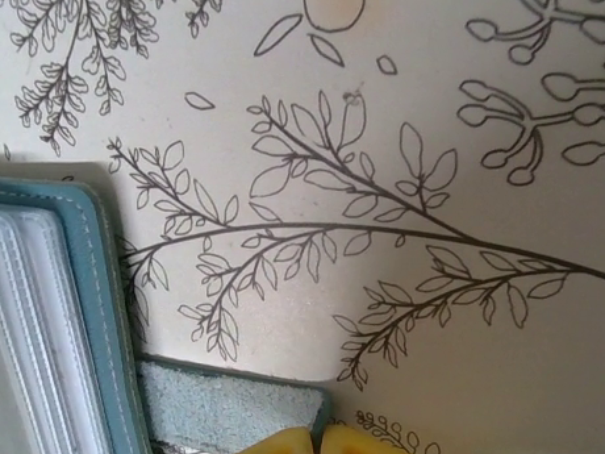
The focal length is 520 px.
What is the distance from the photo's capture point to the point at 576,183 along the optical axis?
6.8 cm

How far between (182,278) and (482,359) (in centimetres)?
5.8

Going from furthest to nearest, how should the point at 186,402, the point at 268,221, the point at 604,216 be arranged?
the point at 186,402
the point at 268,221
the point at 604,216

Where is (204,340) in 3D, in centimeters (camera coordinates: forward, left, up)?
(10.5, 2.0, -2.3)

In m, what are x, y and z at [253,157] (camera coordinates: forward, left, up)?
(0.086, 0.008, 0.011)

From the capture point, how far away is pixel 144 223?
0.101 metres

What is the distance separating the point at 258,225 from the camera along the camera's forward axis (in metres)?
0.090

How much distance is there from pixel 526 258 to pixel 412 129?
25 mm

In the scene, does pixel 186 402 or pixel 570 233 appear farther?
pixel 186 402

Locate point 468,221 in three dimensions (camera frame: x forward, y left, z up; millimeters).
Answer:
(75, -24, 1)

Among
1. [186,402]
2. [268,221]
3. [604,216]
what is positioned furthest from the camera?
[186,402]

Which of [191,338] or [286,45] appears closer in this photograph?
[286,45]

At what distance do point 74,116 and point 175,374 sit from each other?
5.6 cm

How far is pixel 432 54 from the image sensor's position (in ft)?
0.230

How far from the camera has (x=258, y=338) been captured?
99mm

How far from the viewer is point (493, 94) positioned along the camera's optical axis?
0.225ft

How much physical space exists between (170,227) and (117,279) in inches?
0.74

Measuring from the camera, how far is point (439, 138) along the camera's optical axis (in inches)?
2.88

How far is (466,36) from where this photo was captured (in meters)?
0.068

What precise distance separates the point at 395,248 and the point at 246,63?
0.121 feet

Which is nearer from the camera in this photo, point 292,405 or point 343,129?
point 343,129

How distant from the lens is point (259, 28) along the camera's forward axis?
0.079 meters

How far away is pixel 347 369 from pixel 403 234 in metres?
0.029
